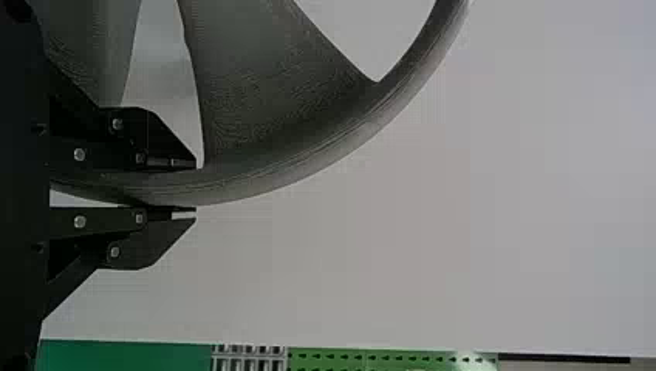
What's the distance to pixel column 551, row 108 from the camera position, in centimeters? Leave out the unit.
39.1
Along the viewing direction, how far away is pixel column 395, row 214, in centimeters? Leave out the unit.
36.3
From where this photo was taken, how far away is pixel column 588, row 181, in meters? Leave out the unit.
0.383
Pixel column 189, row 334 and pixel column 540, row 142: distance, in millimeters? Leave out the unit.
438
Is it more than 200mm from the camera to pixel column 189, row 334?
yes
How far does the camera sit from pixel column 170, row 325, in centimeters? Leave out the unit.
33.5
